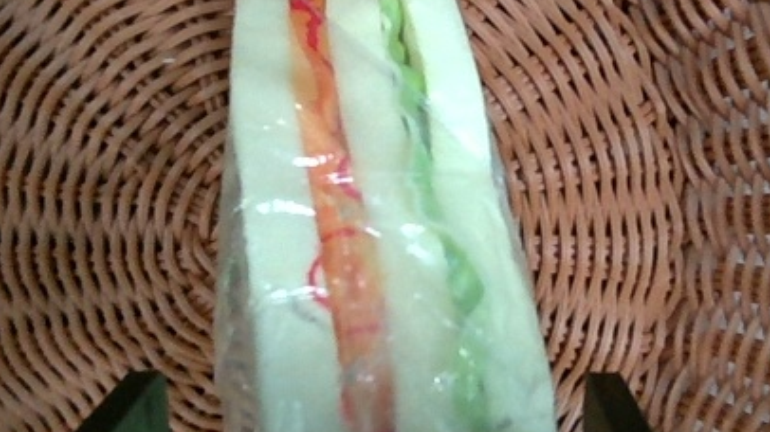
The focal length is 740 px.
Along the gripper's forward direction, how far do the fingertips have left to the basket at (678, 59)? Approximately 4.0 cm
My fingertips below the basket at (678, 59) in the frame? Yes
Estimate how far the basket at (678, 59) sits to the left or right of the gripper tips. 7.6 cm right
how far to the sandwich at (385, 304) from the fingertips Approximately 5.3 cm
